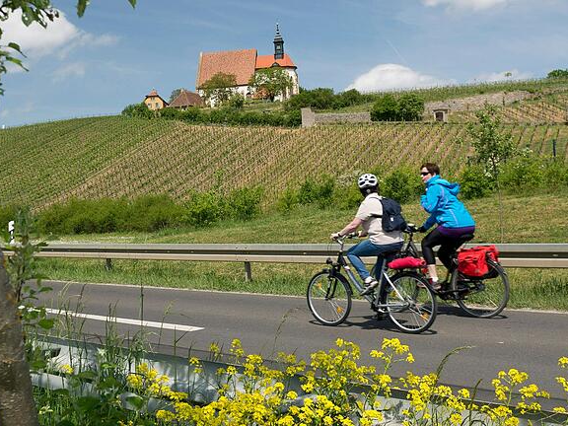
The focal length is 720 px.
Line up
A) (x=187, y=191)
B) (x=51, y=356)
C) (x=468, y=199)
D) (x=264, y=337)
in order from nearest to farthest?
(x=51, y=356) < (x=264, y=337) < (x=468, y=199) < (x=187, y=191)

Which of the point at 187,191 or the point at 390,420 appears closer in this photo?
the point at 390,420

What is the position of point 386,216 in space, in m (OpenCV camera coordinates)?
(1.29, 0.04, 9.23)

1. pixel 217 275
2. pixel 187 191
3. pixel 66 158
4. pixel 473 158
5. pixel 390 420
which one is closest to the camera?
pixel 390 420

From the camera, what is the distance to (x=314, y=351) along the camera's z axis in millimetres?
7751

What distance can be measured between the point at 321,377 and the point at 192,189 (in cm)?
4745

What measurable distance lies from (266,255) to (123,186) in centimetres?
4321

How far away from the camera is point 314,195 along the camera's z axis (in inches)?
1334

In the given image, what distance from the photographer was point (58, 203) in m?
47.4

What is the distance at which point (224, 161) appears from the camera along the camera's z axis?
59.3 meters

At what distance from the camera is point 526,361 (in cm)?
712

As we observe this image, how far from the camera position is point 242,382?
3.38 m

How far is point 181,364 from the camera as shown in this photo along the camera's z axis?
348 centimetres

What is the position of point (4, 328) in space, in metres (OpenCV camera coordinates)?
(-0.84, 0.35, 2.15)

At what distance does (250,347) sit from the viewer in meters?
8.30

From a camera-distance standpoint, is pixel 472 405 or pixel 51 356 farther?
pixel 51 356

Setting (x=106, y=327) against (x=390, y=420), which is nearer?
(x=390, y=420)

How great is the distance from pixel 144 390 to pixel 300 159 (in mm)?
52965

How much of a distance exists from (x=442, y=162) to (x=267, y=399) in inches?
1807

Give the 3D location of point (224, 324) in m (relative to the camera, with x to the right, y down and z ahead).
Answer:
(-0.82, 1.54, 9.92)

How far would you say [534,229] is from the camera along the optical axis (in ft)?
62.5

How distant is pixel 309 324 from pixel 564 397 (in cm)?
434

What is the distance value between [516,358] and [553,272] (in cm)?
669
